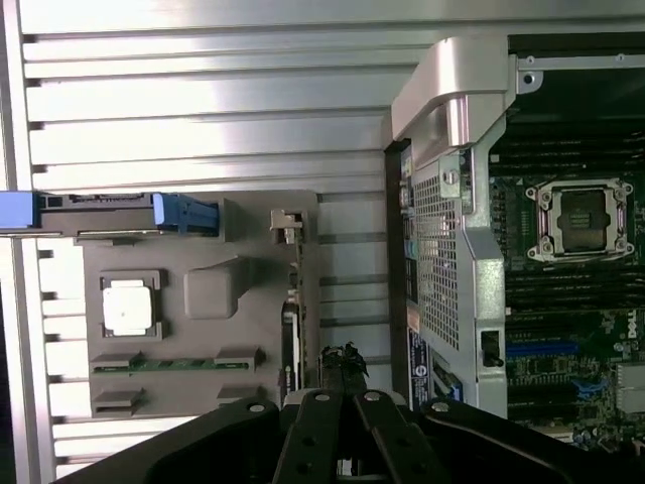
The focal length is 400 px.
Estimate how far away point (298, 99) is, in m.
0.373
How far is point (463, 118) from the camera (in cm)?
21.6
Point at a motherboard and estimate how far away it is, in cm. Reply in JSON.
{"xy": [567, 180], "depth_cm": 36.2}
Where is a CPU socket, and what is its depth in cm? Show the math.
Pixel: (581, 212)
Opposite edges: (537, 222), (625, 219)
Size in the image = sqrt((625 - 537)^2 + (222 - 219)^2) = 88 px
Actual size ≈ 8.3 cm
Distance = focal length * actual size / size in the image = 400 * 8.3 / 88 = 37.7 cm
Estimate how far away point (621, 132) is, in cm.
36.1
